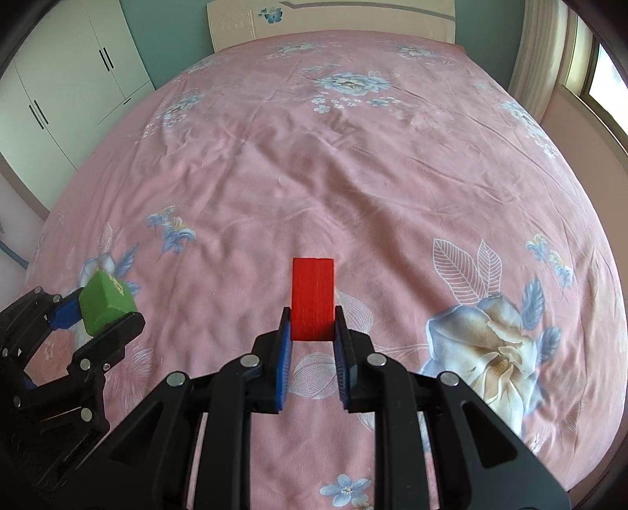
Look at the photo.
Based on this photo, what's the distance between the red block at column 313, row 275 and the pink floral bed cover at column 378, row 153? about 13 inches
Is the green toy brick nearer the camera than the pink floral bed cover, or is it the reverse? the green toy brick
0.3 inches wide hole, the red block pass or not no
